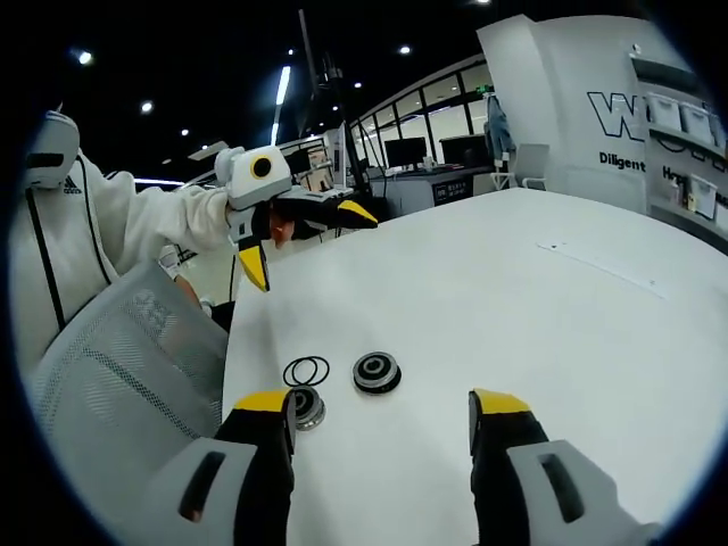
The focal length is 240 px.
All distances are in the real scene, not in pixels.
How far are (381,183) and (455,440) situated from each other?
9.048ft

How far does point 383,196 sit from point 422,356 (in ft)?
8.613

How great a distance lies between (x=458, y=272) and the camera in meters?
0.370

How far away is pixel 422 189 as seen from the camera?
7.003ft

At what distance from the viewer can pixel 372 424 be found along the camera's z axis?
175mm

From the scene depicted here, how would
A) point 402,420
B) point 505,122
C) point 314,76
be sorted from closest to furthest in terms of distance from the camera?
point 402,420 → point 314,76 → point 505,122

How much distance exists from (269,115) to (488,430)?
196.61 inches

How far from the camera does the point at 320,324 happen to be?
323mm

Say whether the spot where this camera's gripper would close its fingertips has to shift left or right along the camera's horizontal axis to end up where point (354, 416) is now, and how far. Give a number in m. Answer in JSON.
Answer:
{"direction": "left", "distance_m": 0.023}

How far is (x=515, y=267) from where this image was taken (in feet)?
1.124

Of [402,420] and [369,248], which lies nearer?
[402,420]

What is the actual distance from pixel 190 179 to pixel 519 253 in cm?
623.0

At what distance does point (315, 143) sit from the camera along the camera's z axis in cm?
456.5

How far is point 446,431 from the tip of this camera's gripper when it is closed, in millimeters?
82

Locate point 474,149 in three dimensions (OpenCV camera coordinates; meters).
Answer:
(1.074, -1.412, 2.183)

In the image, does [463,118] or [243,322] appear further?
[463,118]

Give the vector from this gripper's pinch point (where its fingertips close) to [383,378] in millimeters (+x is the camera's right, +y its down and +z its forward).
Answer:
(3, 24, 73)

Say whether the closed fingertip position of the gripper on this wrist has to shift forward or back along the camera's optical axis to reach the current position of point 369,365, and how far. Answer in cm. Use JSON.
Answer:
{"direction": "forward", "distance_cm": 8.8}

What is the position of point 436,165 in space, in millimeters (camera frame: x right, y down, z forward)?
(676, -1278, 2425)

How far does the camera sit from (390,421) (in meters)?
0.175

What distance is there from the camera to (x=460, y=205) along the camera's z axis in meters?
0.766

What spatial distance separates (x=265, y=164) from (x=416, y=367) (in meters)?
0.269

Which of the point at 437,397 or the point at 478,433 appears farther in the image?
the point at 437,397

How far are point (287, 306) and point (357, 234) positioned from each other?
0.351 meters

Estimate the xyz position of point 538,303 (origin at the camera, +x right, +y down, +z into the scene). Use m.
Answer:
(0.207, 0.030, 0.255)

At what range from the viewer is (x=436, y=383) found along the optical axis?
7.87 inches

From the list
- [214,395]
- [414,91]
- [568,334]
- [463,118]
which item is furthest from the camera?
[414,91]
